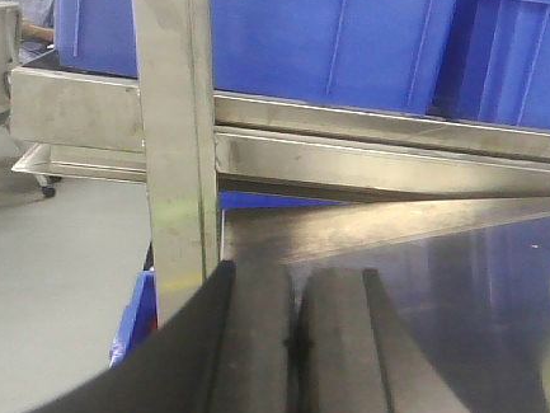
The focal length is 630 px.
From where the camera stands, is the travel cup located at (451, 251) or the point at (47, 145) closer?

Not visible

Locate the grey floor and estimate the distance from the camera (mm).

(20, 301), 1951 mm

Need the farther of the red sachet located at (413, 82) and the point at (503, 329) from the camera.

No red sachet visible

Depth to the point at (445, 408), please. Answer in mm.

77

